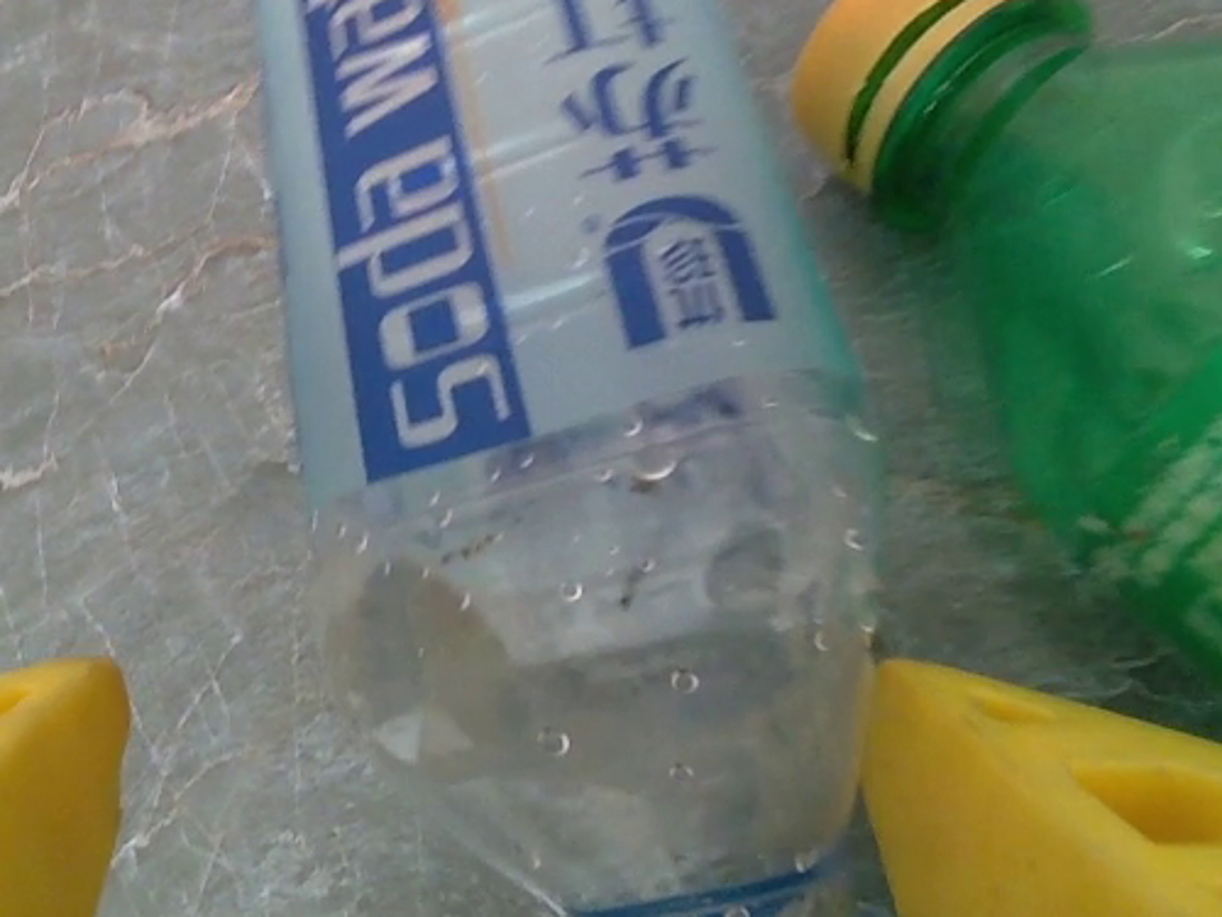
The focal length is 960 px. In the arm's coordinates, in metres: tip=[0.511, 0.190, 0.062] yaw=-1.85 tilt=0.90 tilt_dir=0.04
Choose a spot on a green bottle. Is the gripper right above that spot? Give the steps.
Green bottle: at (1096, 306)
Where the gripper would land: (497, 706)
Gap right in the picture ≈ 0.058 m
Gap up in the picture ≈ 0.033 m
Picture right, in the arm's axes = (cos(yaw), sin(yaw)) = (cos(-1.85), sin(-1.85)) = (-0.276, -0.961)
Picture up, in the arm's axes = (-sin(yaw), cos(yaw)) = (0.961, -0.276)
Move = gap right × picture right + gap up × picture up = 0.058 × (-0.276, -0.961) + 0.033 × (0.961, -0.276) = (0.016, -0.065) m
New position = tip + move = (0.511, 0.190) + (0.016, -0.065) = (0.527, 0.125) m
Distance to move = √(0.016² + (-0.065)²) = 0.067 m
Lined up (within 0.02 m)? 0.067 ≥ 0.02, so no
